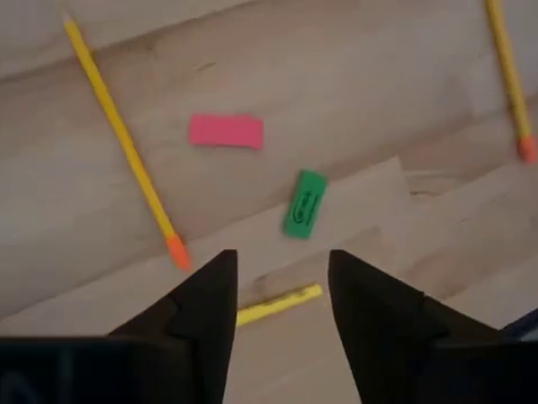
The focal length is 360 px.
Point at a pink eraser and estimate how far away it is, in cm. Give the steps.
Pixel: (219, 130)
Endpoints: (189, 127), (262, 133)
Size in the image = √((262 − 189)² + (133 − 127)²) = 73 px
Real size ≈ 5.0 cm
Distance from the camera = focal length × real size / size in the image = 360 × 5.0 / 73 = 24.7 cm
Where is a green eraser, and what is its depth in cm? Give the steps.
Pixel: (300, 219)
Endpoints: (295, 236), (315, 173)
Size in the image = √((315 − 295)² + (236 − 173)²) = 66 px
Real size ≈ 4.9 cm
Distance from the camera = focal length × real size / size in the image = 360 × 4.9 / 66 = 26.7 cm
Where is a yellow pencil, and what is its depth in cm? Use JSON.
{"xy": [178, 251], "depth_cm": 24.8}
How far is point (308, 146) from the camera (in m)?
0.27
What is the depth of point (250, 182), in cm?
26.2
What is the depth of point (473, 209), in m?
0.32
